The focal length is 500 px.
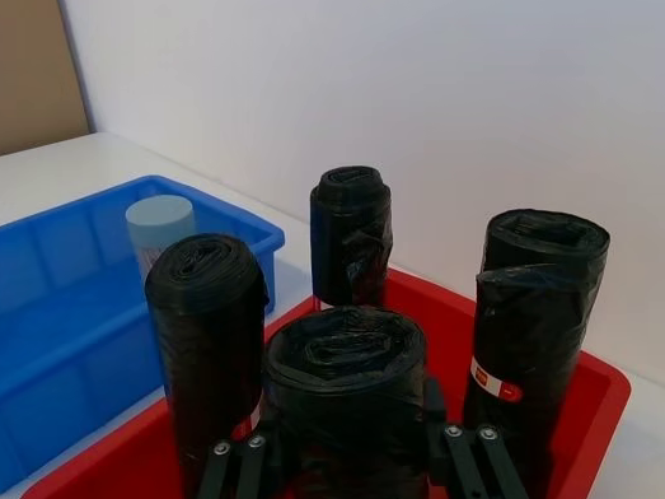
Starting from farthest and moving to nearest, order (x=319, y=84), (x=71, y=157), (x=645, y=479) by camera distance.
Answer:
(x=71, y=157) → (x=319, y=84) → (x=645, y=479)

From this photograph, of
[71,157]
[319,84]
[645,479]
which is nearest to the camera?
[645,479]

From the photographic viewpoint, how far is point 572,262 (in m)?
0.185

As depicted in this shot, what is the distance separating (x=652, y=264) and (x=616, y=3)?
16.3cm

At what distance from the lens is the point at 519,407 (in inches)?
8.83

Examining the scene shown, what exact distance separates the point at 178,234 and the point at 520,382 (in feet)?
0.858

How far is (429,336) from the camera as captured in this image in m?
0.336

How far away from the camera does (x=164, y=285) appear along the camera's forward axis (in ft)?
0.559

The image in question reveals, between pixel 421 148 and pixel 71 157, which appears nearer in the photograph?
pixel 421 148

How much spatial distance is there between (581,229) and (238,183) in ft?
1.497

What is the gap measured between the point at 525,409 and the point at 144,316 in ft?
0.713

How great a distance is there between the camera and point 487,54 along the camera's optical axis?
0.335 metres

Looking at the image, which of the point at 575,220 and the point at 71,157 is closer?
the point at 575,220

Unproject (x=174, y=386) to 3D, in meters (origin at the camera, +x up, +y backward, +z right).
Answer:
(-0.053, -0.194, -0.061)

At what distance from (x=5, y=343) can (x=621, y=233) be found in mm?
449

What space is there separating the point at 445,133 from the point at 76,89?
2.019ft

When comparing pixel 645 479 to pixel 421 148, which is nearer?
pixel 645 479

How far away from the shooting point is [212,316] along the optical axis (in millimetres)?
172

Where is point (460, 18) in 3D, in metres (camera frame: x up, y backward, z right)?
(0.158, -0.337, 0.088)

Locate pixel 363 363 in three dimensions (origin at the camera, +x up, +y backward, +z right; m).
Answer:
(-0.031, -0.136, 0.008)

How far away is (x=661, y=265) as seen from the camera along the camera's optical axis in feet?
1.043

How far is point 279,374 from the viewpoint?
0.458 feet

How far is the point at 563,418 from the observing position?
271mm
